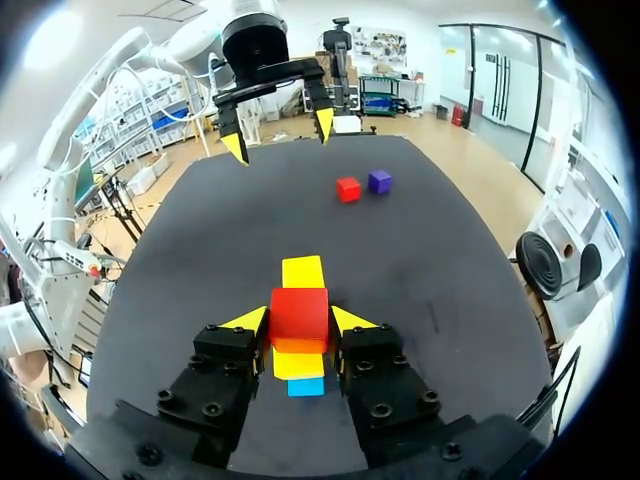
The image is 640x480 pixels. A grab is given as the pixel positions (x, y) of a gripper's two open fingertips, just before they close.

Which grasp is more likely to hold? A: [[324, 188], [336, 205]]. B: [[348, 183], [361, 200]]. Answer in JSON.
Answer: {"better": "B", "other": "misses"}

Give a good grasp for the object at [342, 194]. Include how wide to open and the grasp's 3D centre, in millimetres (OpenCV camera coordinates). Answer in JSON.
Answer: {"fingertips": [[334, 196], [361, 189]], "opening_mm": 53, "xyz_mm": [72, -69, 358]}

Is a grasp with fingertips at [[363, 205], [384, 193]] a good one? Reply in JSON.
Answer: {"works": false, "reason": "misses"}

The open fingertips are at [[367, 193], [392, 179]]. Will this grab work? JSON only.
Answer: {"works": true}

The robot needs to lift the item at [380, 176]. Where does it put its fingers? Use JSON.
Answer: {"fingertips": [[365, 185], [393, 186]]}

